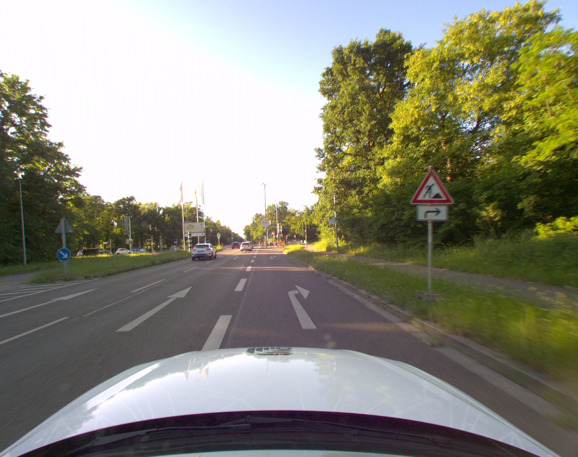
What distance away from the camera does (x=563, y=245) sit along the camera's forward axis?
28.7ft

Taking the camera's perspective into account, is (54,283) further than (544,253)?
Yes

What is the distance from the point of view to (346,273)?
982 cm

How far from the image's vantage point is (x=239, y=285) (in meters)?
9.81

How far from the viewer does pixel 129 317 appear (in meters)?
5.62

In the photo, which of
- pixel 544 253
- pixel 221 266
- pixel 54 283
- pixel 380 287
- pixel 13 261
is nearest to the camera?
pixel 380 287

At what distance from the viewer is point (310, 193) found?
36530 millimetres

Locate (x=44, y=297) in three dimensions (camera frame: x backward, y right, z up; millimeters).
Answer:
(-7975, -7722, -2128)

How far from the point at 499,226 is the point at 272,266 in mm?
13743

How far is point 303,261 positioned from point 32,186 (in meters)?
29.6

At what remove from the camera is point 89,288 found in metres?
9.66

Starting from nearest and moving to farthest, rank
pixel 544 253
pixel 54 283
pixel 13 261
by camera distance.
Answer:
pixel 544 253 < pixel 54 283 < pixel 13 261

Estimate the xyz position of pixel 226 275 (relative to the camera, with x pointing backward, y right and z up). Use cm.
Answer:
(-1280, -299, -220)

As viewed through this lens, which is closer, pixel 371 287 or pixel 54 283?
pixel 371 287

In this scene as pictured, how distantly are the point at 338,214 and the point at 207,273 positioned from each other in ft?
59.8

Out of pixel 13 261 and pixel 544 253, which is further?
pixel 13 261

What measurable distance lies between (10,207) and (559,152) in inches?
1844

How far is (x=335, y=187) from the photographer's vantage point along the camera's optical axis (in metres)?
28.3

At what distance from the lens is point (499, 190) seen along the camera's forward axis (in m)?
15.6

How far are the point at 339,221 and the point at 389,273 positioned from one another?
1713 centimetres

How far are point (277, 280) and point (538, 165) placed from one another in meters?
13.5

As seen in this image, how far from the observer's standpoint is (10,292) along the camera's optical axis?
883 centimetres

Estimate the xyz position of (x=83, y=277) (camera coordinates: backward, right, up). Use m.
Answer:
(-11.85, -9.47, -2.20)
